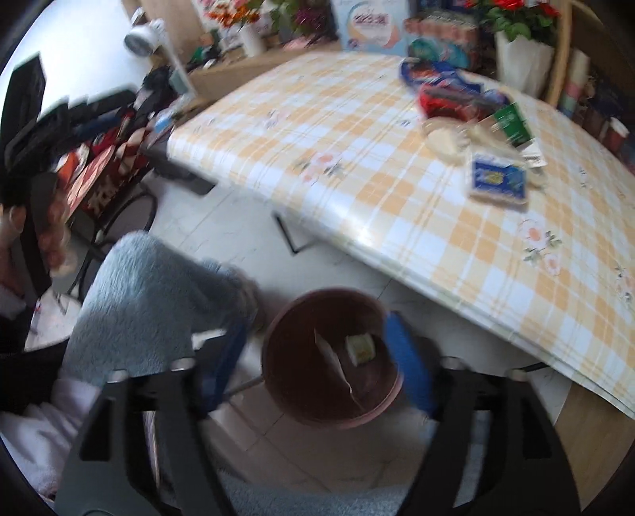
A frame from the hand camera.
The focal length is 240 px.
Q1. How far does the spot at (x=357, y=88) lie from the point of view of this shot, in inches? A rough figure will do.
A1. 16 in.

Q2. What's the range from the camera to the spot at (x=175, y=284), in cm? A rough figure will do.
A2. 33 cm.

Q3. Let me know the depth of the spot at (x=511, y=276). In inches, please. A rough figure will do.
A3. 7 in.

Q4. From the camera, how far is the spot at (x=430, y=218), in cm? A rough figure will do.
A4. 22 cm.

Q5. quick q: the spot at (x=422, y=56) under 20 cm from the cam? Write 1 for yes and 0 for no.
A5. 0

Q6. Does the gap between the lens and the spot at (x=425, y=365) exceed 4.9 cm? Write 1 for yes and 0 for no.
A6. 1

